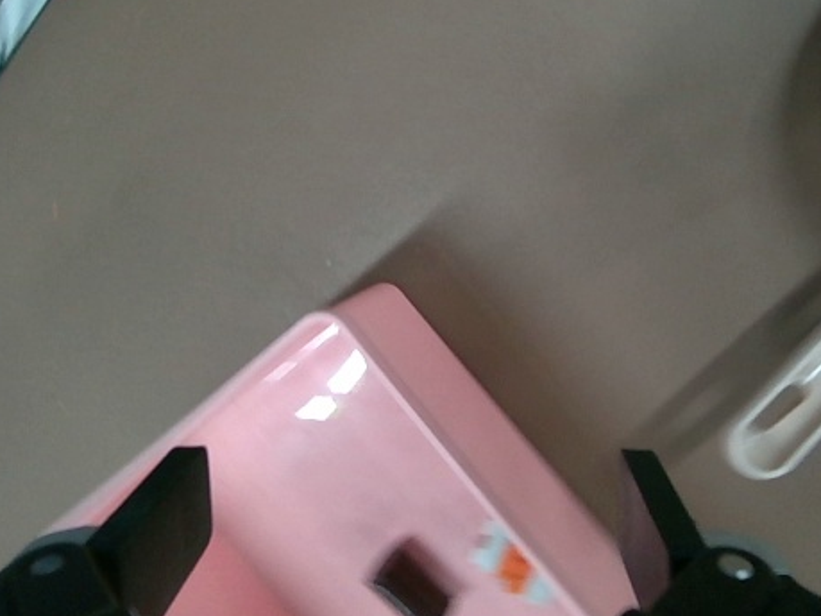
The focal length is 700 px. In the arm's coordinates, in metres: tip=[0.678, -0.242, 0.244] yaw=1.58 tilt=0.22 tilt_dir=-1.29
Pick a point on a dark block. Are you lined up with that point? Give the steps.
Dark block: pixel (410, 586)
Spot straight below the gripper: (528, 272)
Gap right in the image ≈ -0.076 m
Gap up in the image ≈ -0.203 m
Image right, in the arm's axes = (cos(yaw), sin(yaw)) = (cos(1.58), sin(1.58)) = (-0.009, 1.000)
Image up, in the arm's axes = (-sin(yaw), cos(yaw)) = (-1.000, -0.009)
Move = gap right × image right + gap up × image up = -0.076 × (-0.009, 1.000) + (-0.203) × (-1.000, -0.009) = (0.204, -0.074) m
Goal = tip + move = (0.678, -0.242) + (0.204, -0.074) = (0.882, -0.316) m
Distance to move = √(0.204² + (-0.074)²) = 0.217 m
Lined up (within 0.02 m)? 0.217 ≥ 0.02, so no
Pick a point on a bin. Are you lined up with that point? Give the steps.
Bin: pixel (290, 462)
Spot straight below the gripper: (528, 272)
Gap right in the image ≈ -0.158 m
Gap up in the image ≈ -0.132 m
Image right, in the arm's axes = (cos(yaw), sin(yaw)) = (cos(1.58), sin(1.58)) = (-0.009, 1.000)
Image up, in the arm's axes = (-sin(yaw), cos(yaw)) = (-1.000, -0.009)
Move = gap right × image right + gap up × image up = -0.158 × (-0.009, 1.000) + (-0.132) × (-1.000, -0.009) = (0.133, -0.157) m
Goal = tip + move = (0.678, -0.242) + (0.133, -0.157) = (0.811, -0.399) m
Distance to move = √(0.133² + (-0.157)²) = 0.206 m
Lined up (within 0.02 m)? 0.206 ≥ 0.02, so no
